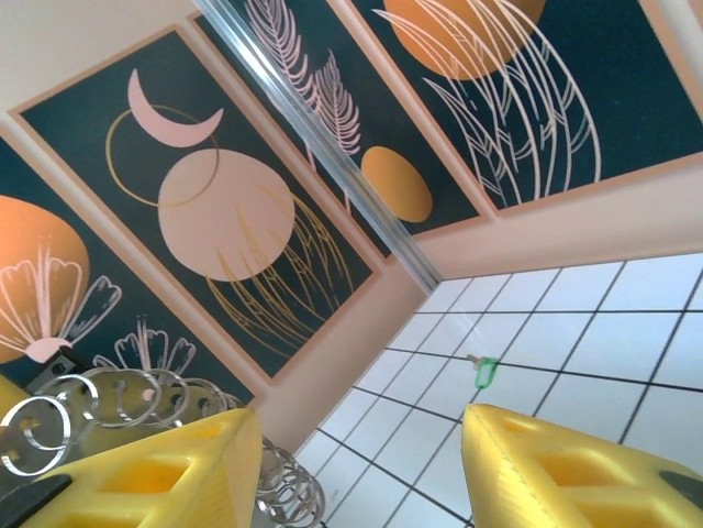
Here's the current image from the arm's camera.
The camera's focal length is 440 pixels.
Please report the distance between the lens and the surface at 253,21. ~81.0 cm
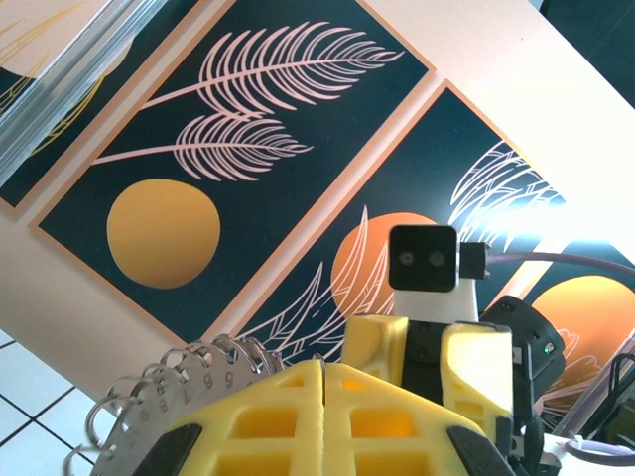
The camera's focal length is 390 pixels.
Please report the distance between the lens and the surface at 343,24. ~64.1 cm
